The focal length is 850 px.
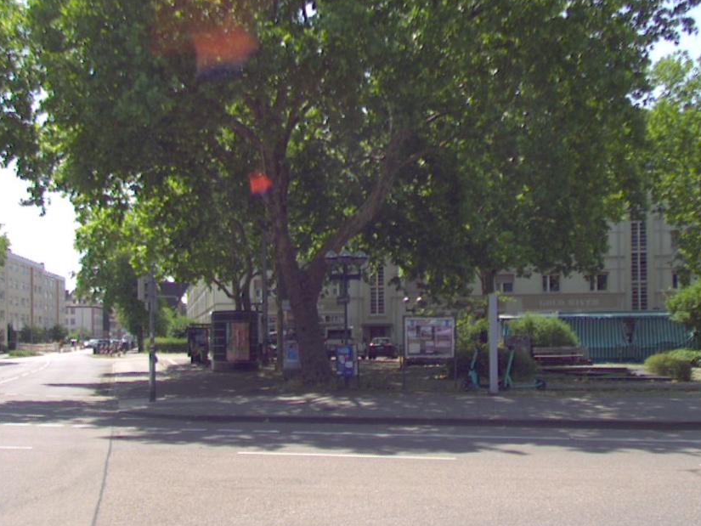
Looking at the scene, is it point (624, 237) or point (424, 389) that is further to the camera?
point (624, 237)

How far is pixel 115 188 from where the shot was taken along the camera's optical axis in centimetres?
3926

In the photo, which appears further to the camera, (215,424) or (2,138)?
(2,138)

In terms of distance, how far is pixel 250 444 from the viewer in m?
12.0

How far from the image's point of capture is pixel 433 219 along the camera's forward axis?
105 ft

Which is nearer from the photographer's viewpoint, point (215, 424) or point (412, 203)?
point (215, 424)

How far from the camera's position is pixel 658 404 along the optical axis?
18035 millimetres

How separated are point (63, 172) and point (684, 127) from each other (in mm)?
33635

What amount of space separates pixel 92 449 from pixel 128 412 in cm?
697

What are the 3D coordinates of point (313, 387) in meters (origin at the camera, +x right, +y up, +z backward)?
(-1.12, -3.58, -24.94)

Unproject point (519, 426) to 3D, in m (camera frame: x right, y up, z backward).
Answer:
(3.06, -2.88, -15.48)

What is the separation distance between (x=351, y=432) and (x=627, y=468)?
17.5 feet

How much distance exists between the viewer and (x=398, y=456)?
10.7 metres

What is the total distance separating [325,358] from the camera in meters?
25.8

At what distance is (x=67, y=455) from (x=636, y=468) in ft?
22.7

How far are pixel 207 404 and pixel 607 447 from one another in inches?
389

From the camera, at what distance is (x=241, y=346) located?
38337 millimetres

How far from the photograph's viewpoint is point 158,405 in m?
19.6

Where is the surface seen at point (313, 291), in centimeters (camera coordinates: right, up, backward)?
(-116, -85, -2625)

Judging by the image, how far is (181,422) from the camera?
1618 cm

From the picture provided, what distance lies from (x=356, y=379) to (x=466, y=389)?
4.78 m

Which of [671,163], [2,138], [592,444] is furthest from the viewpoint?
[671,163]

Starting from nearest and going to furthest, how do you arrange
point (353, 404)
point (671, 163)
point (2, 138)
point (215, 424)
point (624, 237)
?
point (215, 424) → point (353, 404) → point (2, 138) → point (671, 163) → point (624, 237)
